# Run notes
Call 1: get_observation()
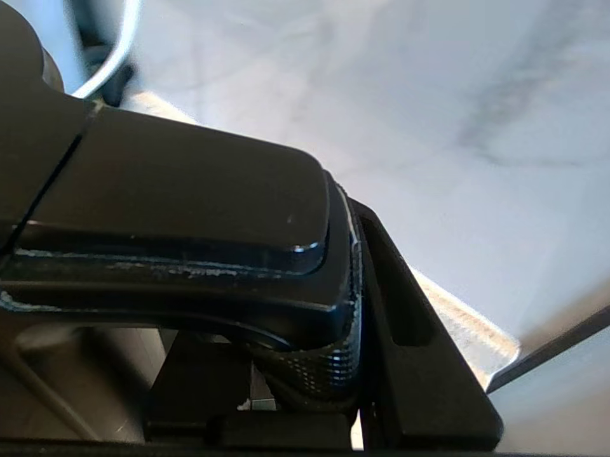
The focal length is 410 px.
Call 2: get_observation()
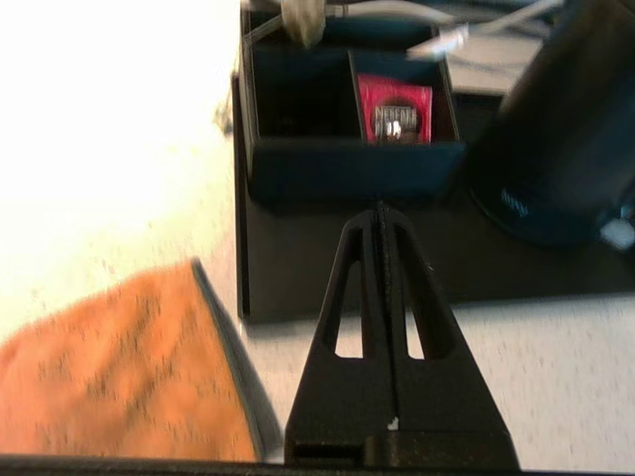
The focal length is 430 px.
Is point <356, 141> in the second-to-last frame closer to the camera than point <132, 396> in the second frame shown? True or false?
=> False.
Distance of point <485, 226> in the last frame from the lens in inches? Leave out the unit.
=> 14.1
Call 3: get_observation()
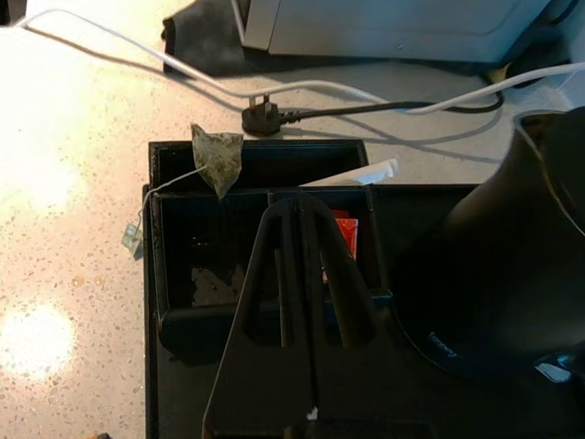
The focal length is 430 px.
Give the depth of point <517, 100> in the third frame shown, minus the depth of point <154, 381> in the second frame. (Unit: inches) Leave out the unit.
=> 12.2
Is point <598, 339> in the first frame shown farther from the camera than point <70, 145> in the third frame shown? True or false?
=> False.
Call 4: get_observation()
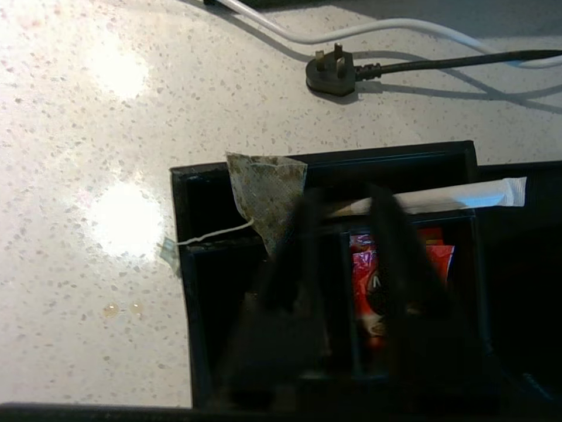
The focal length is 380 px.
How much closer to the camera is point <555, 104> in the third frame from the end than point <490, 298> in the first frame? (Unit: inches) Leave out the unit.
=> 2.8
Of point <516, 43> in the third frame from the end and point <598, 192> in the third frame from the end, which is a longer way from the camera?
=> point <516, 43> in the third frame from the end
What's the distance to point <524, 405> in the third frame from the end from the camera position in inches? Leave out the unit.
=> 11.3
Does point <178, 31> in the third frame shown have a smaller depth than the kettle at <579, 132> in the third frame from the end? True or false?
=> False.
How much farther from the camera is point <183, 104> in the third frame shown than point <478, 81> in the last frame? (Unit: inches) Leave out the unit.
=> 4.6
